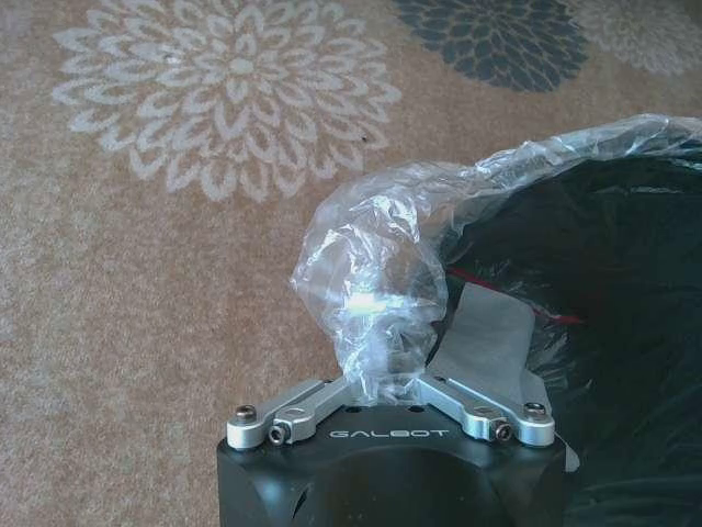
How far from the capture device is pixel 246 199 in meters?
0.505

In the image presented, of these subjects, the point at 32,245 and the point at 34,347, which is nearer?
the point at 34,347

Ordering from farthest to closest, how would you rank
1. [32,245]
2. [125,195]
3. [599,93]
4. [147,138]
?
[599,93] > [147,138] > [125,195] > [32,245]

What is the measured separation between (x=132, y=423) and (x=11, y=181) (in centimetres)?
29.1

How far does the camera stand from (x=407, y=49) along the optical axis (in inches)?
26.87

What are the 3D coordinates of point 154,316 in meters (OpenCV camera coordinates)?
(-0.198, 0.047, 0.427)

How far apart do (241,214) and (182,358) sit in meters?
0.173

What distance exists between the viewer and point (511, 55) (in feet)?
2.411

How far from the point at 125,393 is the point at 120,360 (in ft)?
0.104

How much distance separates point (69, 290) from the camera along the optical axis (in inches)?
16.54

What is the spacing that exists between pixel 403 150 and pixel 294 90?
0.171 m

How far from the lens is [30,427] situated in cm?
36.7

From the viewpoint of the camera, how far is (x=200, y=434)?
0.392 m

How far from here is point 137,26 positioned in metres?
0.582

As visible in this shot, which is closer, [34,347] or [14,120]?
[34,347]

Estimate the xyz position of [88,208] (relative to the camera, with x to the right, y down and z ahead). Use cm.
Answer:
(-28.4, -6.5, 46.0)

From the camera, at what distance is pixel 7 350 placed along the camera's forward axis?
387 millimetres

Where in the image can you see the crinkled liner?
(373, 265)
